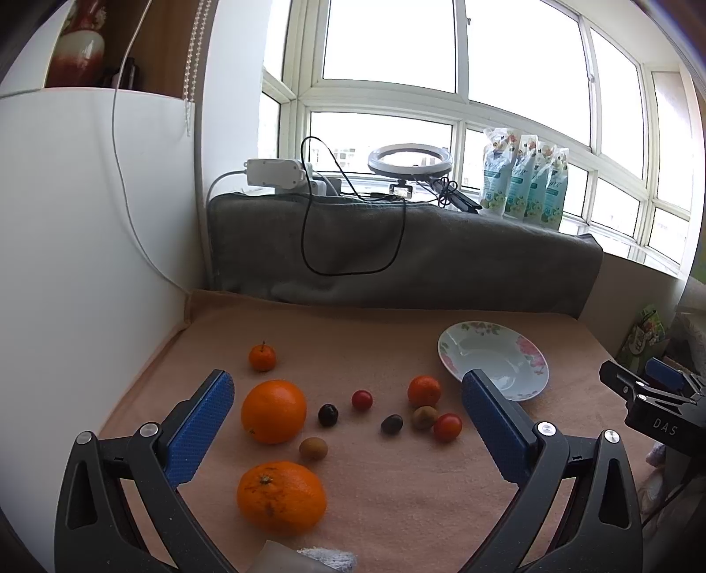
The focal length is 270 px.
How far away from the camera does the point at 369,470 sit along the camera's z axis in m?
0.224

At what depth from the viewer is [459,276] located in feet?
1.435

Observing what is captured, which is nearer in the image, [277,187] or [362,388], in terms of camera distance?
[362,388]

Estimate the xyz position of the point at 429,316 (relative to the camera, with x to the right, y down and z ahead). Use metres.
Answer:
(0.144, 0.042, 0.462)

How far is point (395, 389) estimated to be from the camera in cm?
32.9

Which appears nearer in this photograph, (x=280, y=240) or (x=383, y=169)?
(x=280, y=240)

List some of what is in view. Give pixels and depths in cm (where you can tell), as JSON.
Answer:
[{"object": "small tangerine", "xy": [262, 356], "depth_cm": 33.8}, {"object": "big mandarin", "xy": [282, 497], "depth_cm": 15.3}, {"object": "white board", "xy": [79, 246]}]

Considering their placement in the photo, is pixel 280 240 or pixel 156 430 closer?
pixel 156 430

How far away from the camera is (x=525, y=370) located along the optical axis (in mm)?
333

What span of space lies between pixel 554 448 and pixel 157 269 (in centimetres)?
44.8

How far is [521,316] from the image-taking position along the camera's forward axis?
47.4 centimetres

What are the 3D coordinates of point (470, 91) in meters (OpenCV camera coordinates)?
(0.555, -0.916, 0.885)

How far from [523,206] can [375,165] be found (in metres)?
0.405

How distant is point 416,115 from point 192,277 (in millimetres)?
1072

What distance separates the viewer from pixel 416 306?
0.468m

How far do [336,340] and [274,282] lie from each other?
0.162 meters

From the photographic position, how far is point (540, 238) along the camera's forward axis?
41.1 cm

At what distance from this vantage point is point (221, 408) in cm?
9.5
